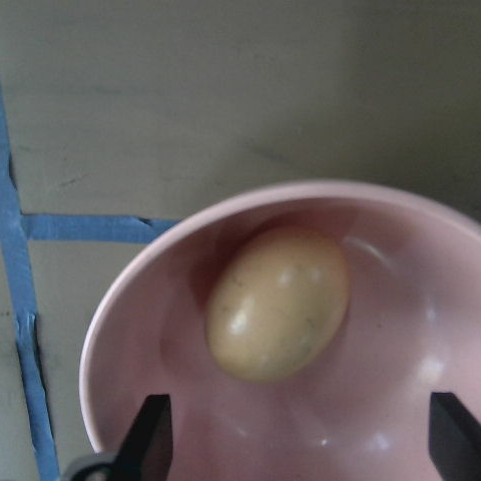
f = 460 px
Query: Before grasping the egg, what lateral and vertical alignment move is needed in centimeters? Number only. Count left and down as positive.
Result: 0.7, -4.1
